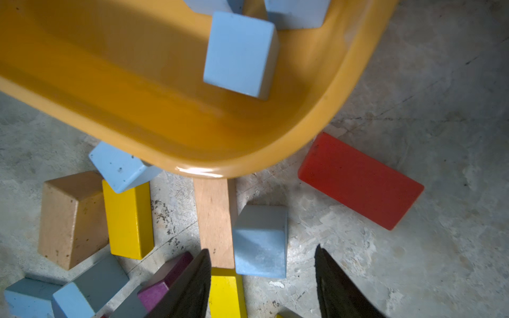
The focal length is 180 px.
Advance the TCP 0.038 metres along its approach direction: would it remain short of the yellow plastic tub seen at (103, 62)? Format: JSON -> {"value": true}
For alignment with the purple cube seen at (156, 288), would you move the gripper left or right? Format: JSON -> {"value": "left"}
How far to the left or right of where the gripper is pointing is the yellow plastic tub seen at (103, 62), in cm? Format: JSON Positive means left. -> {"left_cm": 11.0}
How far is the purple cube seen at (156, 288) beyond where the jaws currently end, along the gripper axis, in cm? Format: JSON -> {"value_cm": 0.8}
